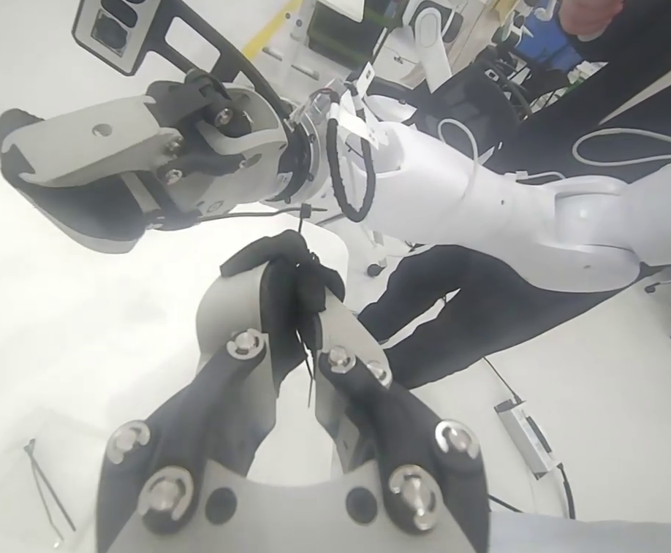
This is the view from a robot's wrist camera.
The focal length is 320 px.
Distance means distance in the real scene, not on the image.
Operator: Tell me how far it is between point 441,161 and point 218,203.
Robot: 198 millimetres
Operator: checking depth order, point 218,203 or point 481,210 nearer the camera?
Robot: point 218,203
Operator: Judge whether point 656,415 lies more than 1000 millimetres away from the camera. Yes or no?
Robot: yes
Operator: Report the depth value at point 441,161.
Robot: 289 millimetres
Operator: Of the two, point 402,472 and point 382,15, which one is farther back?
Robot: point 382,15
